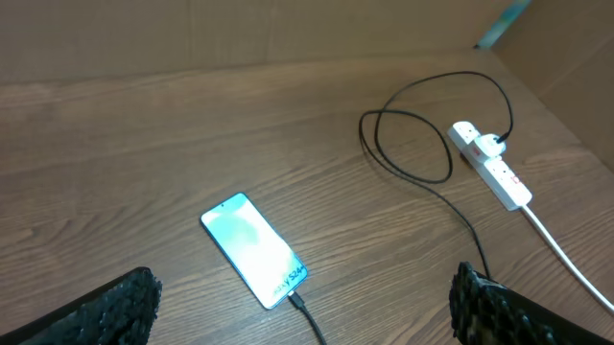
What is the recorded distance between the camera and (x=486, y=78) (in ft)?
2.828

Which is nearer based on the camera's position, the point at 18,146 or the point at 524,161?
the point at 18,146

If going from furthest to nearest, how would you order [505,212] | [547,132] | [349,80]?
[547,132] → [349,80] → [505,212]

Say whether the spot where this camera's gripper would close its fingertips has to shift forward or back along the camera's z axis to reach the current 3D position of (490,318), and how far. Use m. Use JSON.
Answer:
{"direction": "back", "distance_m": 0.019}

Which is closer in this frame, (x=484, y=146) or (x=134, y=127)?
(x=134, y=127)

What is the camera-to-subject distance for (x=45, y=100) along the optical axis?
47.8 centimetres

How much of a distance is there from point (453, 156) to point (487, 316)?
2.061 ft

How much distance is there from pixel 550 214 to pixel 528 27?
566 millimetres

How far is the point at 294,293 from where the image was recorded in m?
0.412

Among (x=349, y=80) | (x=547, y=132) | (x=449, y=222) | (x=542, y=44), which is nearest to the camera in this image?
(x=449, y=222)

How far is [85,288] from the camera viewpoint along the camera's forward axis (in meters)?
0.359

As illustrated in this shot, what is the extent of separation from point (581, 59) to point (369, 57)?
1.783 ft

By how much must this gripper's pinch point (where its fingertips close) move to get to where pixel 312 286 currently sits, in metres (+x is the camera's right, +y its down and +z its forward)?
(0.007, 0.122, 0.333)

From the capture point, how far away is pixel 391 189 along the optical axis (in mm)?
557

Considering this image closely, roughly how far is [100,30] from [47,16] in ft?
0.200

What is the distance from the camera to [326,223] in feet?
1.594

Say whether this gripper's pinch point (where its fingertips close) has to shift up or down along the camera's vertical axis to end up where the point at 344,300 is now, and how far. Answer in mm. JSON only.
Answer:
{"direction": "down", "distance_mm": 142}

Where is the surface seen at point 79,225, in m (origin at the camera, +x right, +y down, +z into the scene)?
(-0.292, 0.067, 0.394)

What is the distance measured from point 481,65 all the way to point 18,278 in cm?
107.9

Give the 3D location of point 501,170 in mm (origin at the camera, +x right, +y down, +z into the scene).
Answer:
(388, -6, 621)

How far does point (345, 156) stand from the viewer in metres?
0.571

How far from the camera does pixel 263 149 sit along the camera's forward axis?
1.749ft

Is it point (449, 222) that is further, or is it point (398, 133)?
point (398, 133)

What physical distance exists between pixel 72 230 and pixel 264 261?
24.5 cm

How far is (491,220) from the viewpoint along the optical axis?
1.894 feet

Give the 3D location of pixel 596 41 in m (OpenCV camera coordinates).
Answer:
(0.703, -0.321, 0.753)

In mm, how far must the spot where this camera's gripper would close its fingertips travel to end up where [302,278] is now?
345
